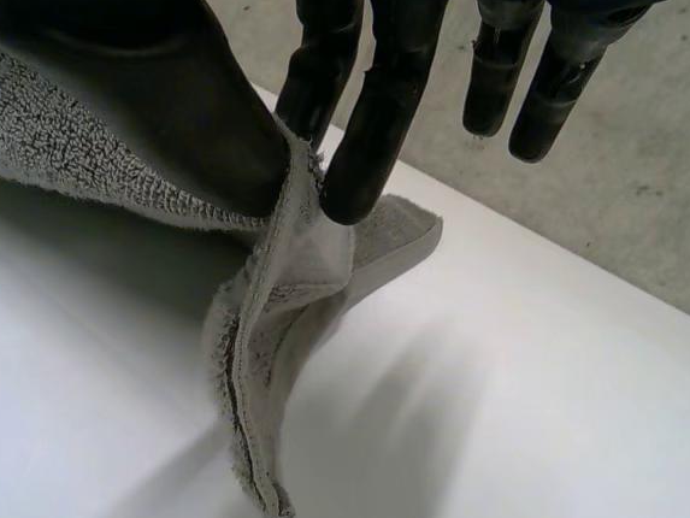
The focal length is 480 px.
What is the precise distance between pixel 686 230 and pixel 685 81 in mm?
169

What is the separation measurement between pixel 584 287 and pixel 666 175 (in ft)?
0.544

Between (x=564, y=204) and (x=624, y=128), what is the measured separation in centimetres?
11.0

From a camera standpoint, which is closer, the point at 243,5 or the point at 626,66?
the point at 626,66

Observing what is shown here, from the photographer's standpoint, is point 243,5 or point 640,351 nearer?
point 640,351

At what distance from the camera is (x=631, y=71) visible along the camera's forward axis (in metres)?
0.538

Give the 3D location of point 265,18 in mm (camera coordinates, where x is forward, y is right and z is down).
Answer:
(730, -123, -372)

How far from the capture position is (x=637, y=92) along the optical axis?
541 mm

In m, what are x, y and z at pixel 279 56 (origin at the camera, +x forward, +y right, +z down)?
(0.736, -0.101, -0.316)

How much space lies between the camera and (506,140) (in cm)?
61.9

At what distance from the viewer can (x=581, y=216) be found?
603mm

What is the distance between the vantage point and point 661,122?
1.766ft

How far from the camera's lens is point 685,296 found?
57.3cm

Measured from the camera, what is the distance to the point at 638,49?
0.530 metres

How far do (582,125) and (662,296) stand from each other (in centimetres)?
23.5

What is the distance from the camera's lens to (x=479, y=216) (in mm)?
593

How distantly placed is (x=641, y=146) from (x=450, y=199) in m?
0.226

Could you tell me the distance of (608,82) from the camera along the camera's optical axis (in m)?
0.551

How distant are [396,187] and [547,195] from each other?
20.0 cm

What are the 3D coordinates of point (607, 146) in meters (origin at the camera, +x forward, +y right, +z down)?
(0.569, 0.316, -0.136)
